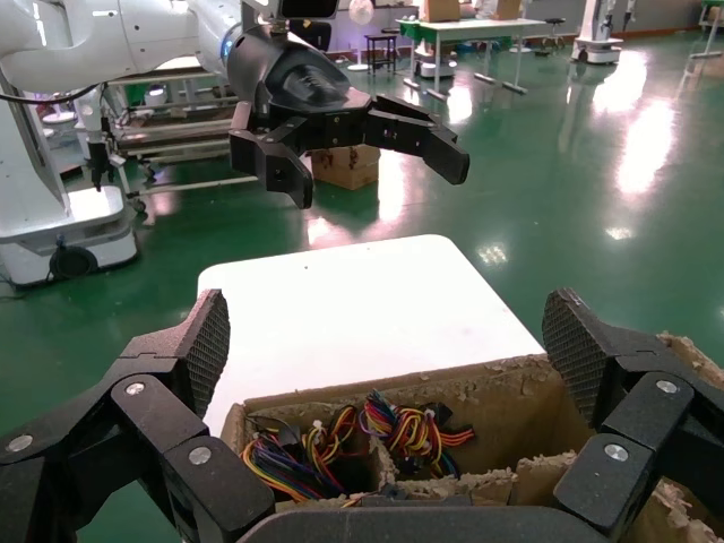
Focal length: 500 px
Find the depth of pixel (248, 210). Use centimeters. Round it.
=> 299cm
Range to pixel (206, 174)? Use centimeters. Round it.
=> 359cm
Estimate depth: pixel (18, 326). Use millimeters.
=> 2083mm
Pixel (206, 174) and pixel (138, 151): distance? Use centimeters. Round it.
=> 56cm
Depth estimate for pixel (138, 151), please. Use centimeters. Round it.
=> 312cm
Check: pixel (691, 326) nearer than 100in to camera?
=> Yep
